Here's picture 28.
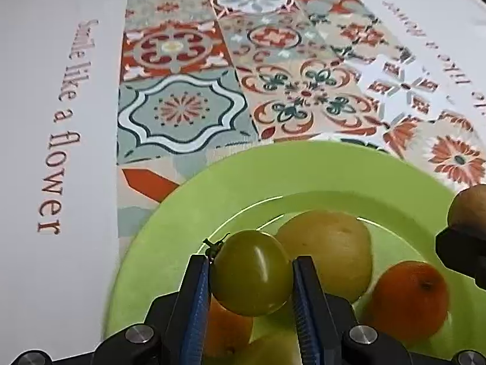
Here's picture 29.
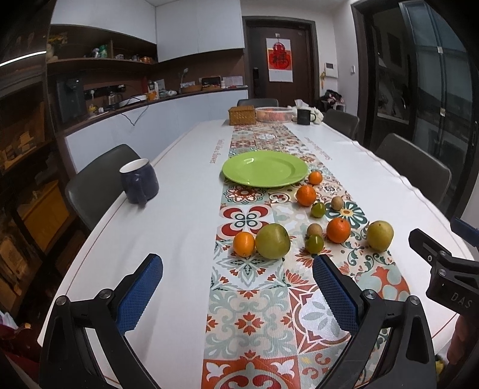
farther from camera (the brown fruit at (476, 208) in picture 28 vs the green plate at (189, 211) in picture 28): green plate
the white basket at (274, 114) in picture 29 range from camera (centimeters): 99
